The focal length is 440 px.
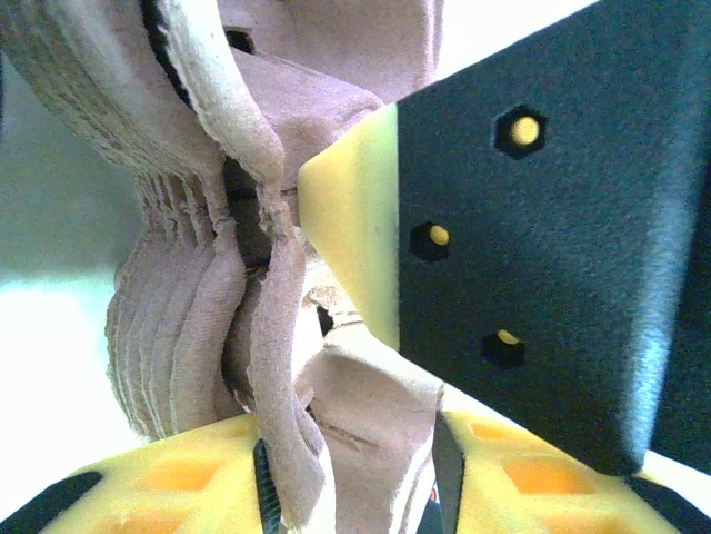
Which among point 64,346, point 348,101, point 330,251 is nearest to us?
point 330,251

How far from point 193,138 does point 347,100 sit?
0.141ft

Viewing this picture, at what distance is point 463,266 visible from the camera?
5.4 cm

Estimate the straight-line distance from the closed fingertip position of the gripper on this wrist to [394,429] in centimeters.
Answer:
5.6

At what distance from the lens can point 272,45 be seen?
0.12m

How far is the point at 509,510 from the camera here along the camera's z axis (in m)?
0.05

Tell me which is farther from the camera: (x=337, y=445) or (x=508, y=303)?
(x=337, y=445)

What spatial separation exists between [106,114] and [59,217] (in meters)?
0.06

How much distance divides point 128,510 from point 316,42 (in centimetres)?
12.3

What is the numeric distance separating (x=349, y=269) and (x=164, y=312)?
48mm

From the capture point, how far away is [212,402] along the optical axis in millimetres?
89

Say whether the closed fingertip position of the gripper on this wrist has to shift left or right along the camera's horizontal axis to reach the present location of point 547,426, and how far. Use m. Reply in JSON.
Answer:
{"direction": "right", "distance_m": 0.023}

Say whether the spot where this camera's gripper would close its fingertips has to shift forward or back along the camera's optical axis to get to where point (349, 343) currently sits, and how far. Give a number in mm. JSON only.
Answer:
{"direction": "forward", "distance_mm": 55}

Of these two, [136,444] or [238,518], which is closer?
[238,518]

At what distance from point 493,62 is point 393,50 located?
0.09 meters

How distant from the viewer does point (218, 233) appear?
9.0 cm

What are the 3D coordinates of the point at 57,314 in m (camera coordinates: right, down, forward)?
(-0.085, 0.013, 0.123)

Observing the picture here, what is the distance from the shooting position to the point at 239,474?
0.07 m

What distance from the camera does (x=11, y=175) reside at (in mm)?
108

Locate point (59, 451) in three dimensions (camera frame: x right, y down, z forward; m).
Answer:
(-0.089, 0.055, 0.130)

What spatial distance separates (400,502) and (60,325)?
0.366 ft

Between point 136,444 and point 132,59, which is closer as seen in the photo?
point 132,59

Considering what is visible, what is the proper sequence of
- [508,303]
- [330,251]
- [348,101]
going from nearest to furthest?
[508,303] < [330,251] < [348,101]

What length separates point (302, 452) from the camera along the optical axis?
0.253 feet

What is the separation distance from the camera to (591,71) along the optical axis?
0.136 feet

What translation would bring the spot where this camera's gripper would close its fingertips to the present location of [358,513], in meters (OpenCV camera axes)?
(0.000, 0.042, 0.032)

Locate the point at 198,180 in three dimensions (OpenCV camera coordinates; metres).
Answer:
(-0.032, -0.018, 0.089)
